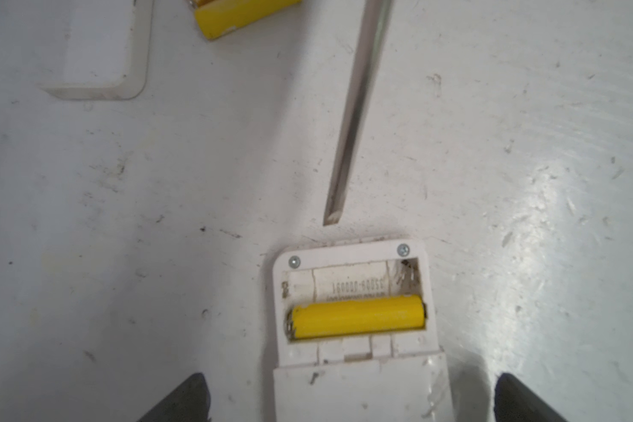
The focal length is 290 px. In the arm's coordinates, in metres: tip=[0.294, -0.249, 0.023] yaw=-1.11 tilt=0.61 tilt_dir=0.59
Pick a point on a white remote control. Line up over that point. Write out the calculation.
White remote control: pixel (358, 406)
Spot straight below the gripper: (340, 387)
Error right in the picture ≈ 0.005 m
Error up in the picture ≈ -0.005 m
Picture right, in the arm's axes = (cos(yaw), sin(yaw)) = (cos(-1.11), sin(-1.11)) = (0.445, -0.896)
Picture up, in the arm's axes = (-sin(yaw), cos(yaw)) = (0.896, 0.445)
Move = error right * picture right + error up * picture up = 0.005 * (0.445, -0.896) + (-0.005) * (0.896, 0.445) = (-0.002, -0.007) m
New position = tip + move = (0.294, -0.249) + (-0.002, -0.007) = (0.292, -0.256) m
Length of the move = sqrt((-0.002)^2 + (-0.007)^2) = 0.007 m
Lined up before the move (within 0.02 m)? 0.007 < 0.02, so yes
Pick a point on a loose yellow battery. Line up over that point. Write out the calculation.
Loose yellow battery: pixel (249, 4)
Spot straight below the gripper: (340, 387)
Error right in the picture ≈ -0.035 m
Error up in the picture ≈ 0.132 m
Picture right, in the arm's axes = (cos(yaw), sin(yaw)) = (cos(-1.11), sin(-1.11)) = (0.445, -0.896)
Picture up, in the arm's axes = (-sin(yaw), cos(yaw)) = (0.896, 0.445)
Move = error right * picture right + error up * picture up = -0.035 * (0.445, -0.896) + 0.132 * (0.896, 0.445) = (0.103, 0.090) m
New position = tip + move = (0.294, -0.249) + (0.103, 0.090) = (0.397, -0.159) m
Length of the move = sqrt(0.103^2 + 0.090^2) = 0.137 m
Lined up before the move (within 0.02 m)? 0.137 >= 0.02, so no
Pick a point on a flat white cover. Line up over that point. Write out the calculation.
Flat white cover: pixel (104, 32)
Spot straight below the gripper: (340, 387)
Error right in the picture ≈ -0.099 m
Error up in the picture ≈ 0.129 m
Picture right, in the arm's axes = (cos(yaw), sin(yaw)) = (cos(-1.11), sin(-1.11)) = (0.445, -0.896)
Picture up, in the arm's axes = (-sin(yaw), cos(yaw)) = (0.896, 0.445)
Move = error right * picture right + error up * picture up = -0.099 * (0.445, -0.896) + 0.129 * (0.896, 0.445) = (0.072, 0.146) m
New position = tip + move = (0.294, -0.249) + (0.072, 0.146) = (0.366, -0.103) m
Length of the move = sqrt(0.072^2 + 0.146^2) = 0.163 m
Lined up before the move (within 0.02 m)? 0.163 >= 0.02, so no
